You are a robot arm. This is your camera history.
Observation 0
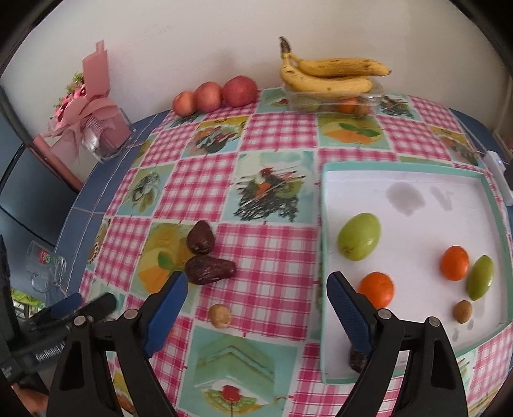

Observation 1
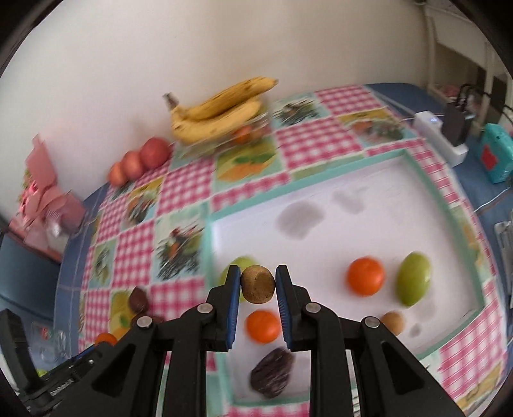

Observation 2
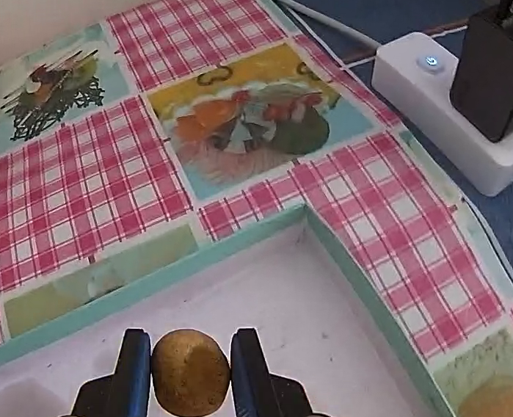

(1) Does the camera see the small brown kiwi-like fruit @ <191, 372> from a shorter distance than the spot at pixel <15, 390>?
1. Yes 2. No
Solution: 1
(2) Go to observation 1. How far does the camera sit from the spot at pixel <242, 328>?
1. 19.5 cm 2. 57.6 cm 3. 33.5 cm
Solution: 1
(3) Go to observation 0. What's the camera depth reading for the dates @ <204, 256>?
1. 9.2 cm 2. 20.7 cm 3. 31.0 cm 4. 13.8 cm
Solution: 2
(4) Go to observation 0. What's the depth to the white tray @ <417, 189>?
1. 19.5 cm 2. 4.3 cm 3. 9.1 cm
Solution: 1
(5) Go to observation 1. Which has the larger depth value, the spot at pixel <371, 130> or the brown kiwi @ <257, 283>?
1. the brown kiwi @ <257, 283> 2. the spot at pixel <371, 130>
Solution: 2
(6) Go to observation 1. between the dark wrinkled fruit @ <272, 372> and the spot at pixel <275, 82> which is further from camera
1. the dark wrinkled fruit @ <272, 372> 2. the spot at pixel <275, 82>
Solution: 2
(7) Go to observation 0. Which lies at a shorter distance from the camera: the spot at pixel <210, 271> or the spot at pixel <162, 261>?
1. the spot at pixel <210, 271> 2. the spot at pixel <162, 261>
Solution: 1
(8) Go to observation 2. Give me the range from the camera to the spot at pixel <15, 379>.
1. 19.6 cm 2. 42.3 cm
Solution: 1
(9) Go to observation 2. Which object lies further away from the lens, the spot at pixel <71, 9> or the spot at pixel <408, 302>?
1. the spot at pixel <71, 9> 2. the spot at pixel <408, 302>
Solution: 1
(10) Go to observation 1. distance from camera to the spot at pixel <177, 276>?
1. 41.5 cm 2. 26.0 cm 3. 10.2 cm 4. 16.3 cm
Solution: 2
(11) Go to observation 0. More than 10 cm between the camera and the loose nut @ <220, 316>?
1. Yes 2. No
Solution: 1
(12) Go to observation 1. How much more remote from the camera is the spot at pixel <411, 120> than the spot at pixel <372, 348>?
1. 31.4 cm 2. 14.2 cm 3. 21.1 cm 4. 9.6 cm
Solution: 3
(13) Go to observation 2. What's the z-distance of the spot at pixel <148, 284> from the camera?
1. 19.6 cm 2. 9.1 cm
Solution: 1
